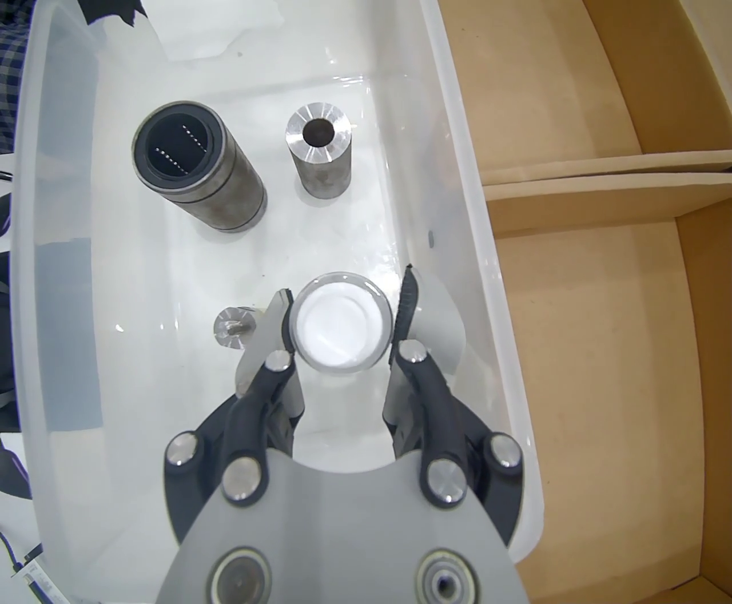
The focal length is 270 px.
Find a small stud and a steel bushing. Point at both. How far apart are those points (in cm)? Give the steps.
Small stud: pixel (231, 327), depth ≈ 14.6 cm
Steel bushing: pixel (319, 152), depth ≈ 15.3 cm
Offset across the image ≈ 10.8 cm
Depth offset = 15.3 - 14.6 = 0.7 cm
Straight-line distance = √(offset across the image² + depth offset²) = √(10.8² + 0.7²) = 10.8 cm
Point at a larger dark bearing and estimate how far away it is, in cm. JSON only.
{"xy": [201, 167], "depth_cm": 13.3}
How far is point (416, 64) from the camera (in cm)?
13.2
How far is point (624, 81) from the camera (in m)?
0.204
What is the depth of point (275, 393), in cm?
7.9
